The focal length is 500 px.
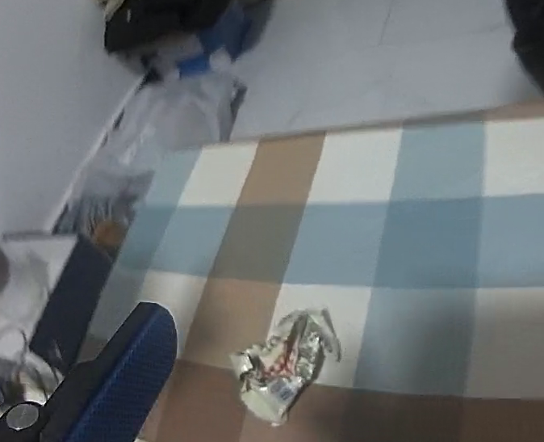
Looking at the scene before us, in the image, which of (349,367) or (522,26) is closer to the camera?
(349,367)

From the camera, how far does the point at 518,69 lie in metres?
0.899

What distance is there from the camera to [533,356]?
0.222 m

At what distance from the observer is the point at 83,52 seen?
126.6 cm

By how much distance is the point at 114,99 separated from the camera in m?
1.374

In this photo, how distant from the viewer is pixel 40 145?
116.6 cm

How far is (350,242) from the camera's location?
1.045ft

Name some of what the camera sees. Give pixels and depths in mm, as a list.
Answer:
- checked cloth (447, 187): 305 mm

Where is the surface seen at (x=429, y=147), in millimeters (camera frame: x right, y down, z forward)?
(108, -50, 329)

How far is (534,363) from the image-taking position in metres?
0.220

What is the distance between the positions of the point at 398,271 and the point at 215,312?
128 mm

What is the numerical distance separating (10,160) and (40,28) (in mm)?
345

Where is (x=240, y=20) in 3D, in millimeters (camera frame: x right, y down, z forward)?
(-115, -604, 1444)

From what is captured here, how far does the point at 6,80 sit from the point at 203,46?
57.8 centimetres

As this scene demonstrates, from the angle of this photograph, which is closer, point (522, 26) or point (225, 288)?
point (225, 288)

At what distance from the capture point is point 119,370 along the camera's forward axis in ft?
0.302

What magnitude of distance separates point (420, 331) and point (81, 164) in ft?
3.946
